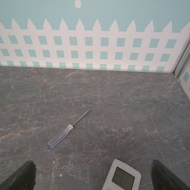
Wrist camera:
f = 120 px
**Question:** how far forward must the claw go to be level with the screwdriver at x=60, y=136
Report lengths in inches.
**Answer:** approximately 6.0 inches

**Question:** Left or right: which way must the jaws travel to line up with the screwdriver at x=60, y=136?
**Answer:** left

